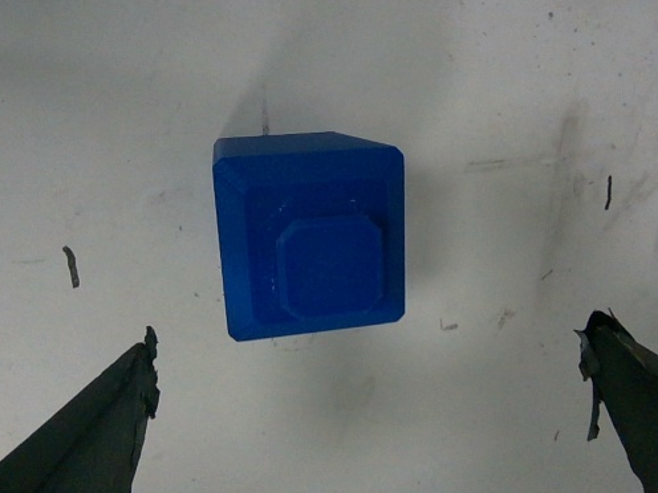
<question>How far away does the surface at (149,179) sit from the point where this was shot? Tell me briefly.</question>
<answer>Approximately 7.3in.</answer>
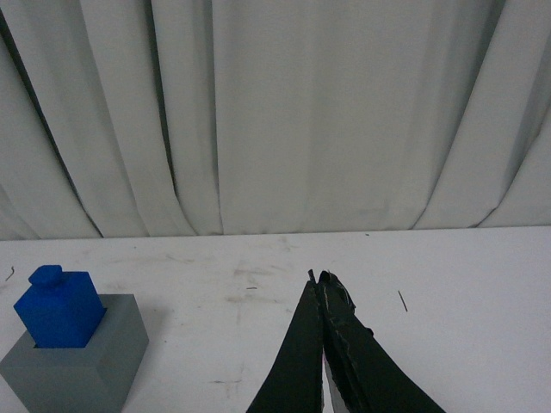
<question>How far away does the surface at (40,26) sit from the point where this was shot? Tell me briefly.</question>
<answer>Approximately 15.7in.</answer>
